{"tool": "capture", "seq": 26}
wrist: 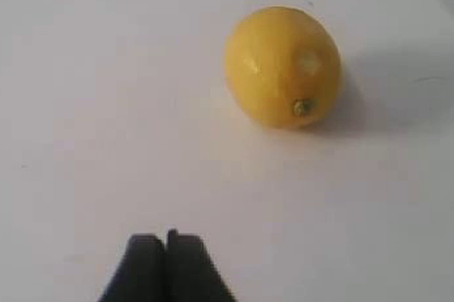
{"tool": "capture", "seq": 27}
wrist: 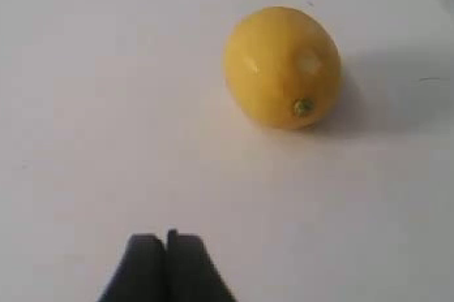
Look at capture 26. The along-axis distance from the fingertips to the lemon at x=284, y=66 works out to 0.170 m.
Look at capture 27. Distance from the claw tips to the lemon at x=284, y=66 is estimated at 0.179 m.
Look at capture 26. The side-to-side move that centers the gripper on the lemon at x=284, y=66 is 0.055 m to the right.
